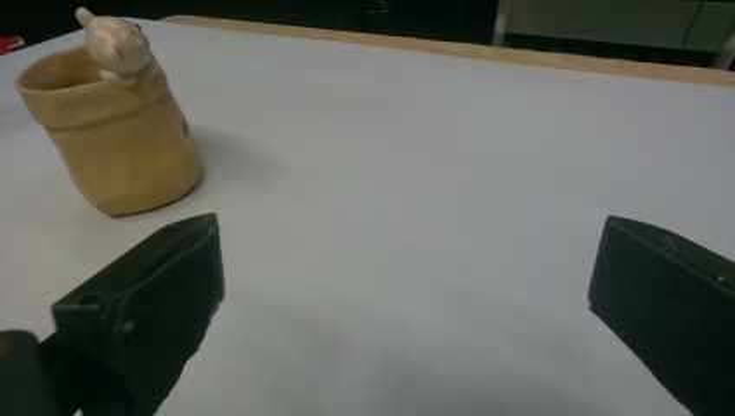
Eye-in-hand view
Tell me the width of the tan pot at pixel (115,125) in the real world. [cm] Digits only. 6.4
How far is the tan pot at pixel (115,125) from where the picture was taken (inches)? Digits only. 7.6
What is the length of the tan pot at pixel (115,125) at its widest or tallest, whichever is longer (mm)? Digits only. 107
